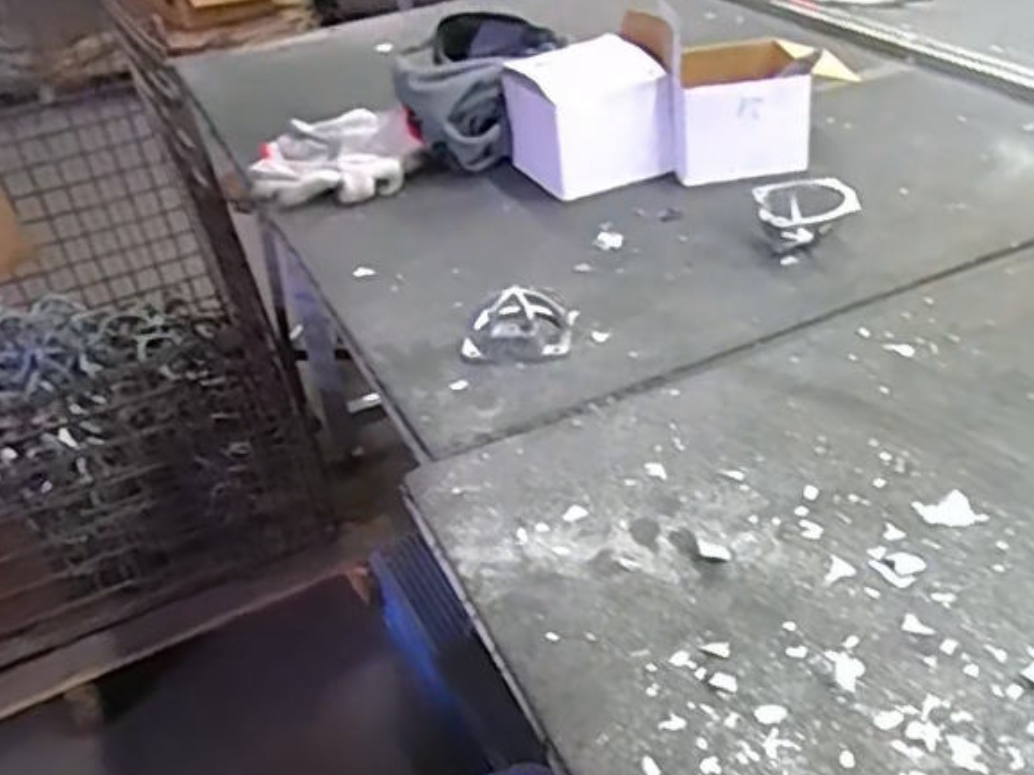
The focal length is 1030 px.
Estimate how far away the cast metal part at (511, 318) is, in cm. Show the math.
Endpoints: (469, 322), (575, 321)
True size ≈ 8.4 cm
Size in the image = √((575 - 469)² + (322 - 321)²) = 106 px
Depth = focal length × true size / size in the image = 1030 × 8.4 / 106 = 81.6 cm
